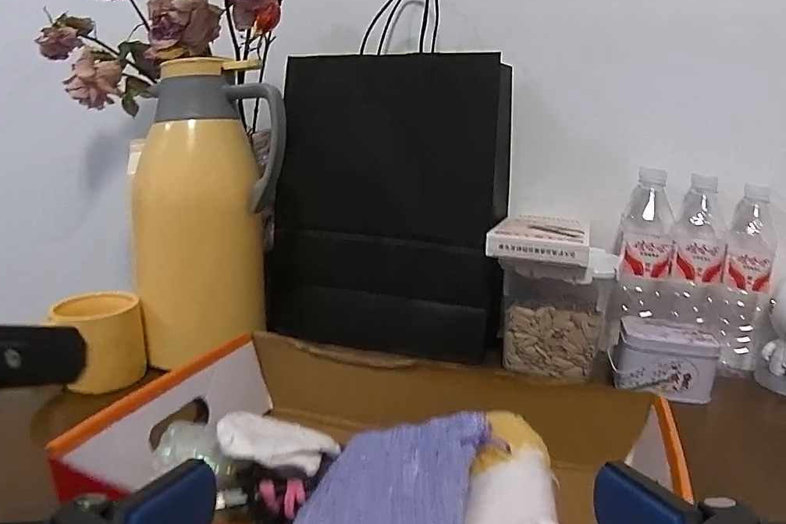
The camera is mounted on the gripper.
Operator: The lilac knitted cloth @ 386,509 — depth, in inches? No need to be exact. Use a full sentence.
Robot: The range from the camera to the lilac knitted cloth @ 386,509 is 12 in.
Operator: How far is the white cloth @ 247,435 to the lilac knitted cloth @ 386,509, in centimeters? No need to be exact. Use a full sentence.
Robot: The direct distance between the white cloth @ 247,435 and the lilac knitted cloth @ 386,509 works out to 9 cm.
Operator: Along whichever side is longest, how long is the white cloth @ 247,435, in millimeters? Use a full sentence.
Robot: In the real world, the longest dimension of the white cloth @ 247,435 is about 65 mm.
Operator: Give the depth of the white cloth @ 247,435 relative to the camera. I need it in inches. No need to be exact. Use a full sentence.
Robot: Along the camera's viewing axis, the white cloth @ 247,435 is 13 in out.
